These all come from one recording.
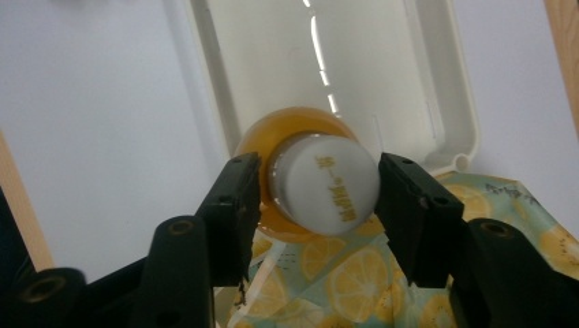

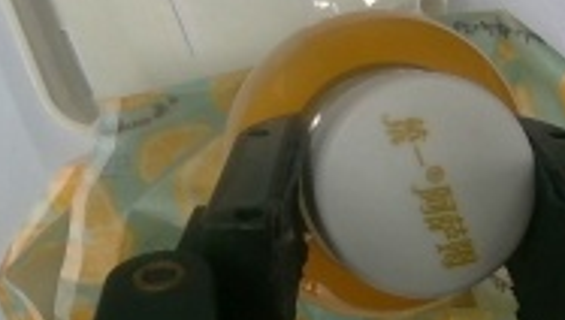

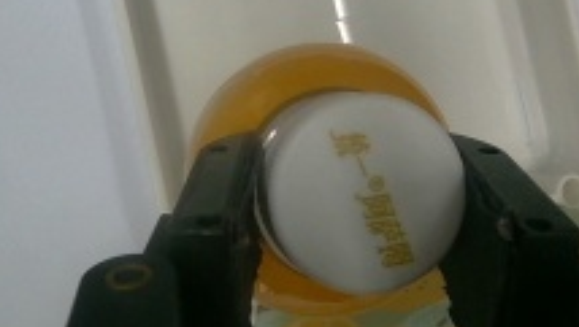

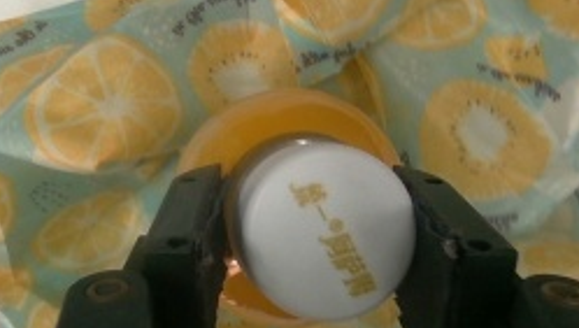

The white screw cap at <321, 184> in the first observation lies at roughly 87 mm from the camera.
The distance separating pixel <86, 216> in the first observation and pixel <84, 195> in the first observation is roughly 17 mm.
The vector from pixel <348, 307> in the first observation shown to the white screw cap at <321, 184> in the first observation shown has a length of 118 mm.
